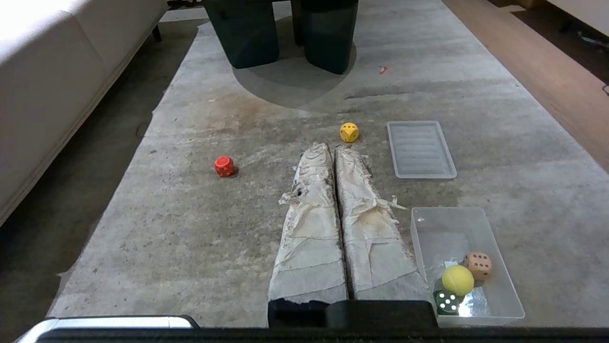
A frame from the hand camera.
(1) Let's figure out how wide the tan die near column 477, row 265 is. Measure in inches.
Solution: Approx. 2.2 inches.
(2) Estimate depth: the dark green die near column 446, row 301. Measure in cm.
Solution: Approx. 65.5 centimeters.
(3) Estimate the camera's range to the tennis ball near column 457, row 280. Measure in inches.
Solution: Approx. 26.8 inches.
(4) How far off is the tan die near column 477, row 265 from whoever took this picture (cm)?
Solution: Approx. 70.3 centimeters.
